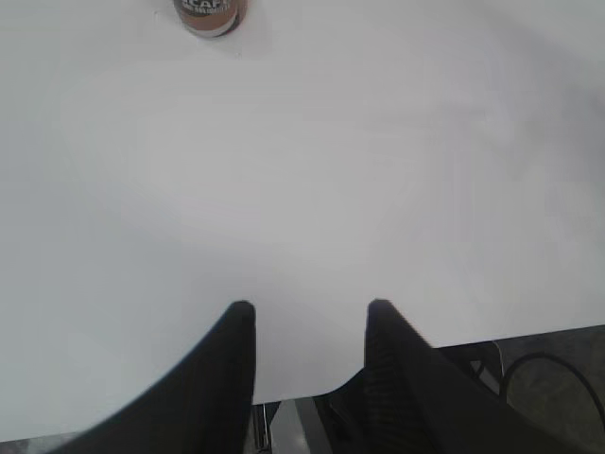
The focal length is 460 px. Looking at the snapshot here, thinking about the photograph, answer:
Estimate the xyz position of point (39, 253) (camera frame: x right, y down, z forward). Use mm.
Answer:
(-202, 32, 359)

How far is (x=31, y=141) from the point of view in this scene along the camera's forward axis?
36.5cm

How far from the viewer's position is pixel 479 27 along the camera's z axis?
407mm

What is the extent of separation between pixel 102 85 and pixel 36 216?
114mm

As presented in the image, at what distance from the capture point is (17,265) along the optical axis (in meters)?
0.36

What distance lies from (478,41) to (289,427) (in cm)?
70.6

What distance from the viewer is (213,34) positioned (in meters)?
0.37

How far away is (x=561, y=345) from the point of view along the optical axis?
1.25m

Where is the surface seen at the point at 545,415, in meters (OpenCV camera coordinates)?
(0.641, 0.538, 1.238)

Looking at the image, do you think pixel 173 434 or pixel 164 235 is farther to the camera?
pixel 164 235

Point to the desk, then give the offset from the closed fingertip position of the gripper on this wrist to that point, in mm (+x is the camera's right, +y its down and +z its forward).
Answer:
(378,170), offset (61, -66, 269)

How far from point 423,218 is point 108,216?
10.00 inches

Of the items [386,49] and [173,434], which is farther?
[386,49]

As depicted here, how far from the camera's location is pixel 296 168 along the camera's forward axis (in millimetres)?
383

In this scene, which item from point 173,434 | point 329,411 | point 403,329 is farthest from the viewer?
point 329,411

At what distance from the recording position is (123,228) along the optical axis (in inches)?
14.42

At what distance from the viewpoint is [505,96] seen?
1.328ft

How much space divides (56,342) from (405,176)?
30.4cm
